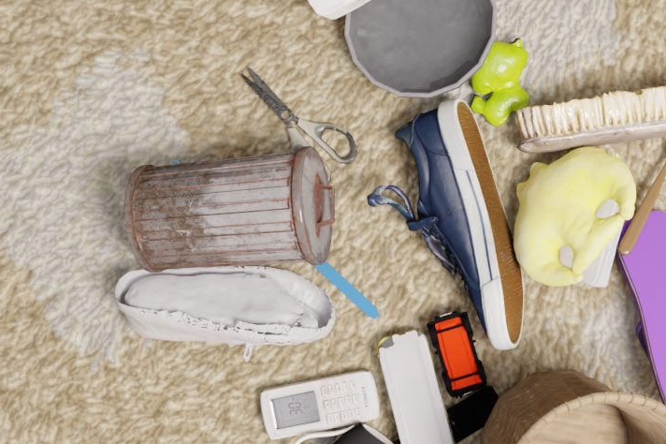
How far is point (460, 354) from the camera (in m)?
0.990
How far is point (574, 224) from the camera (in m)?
0.945
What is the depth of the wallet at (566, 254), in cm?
101.2
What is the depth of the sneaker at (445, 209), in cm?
99.7
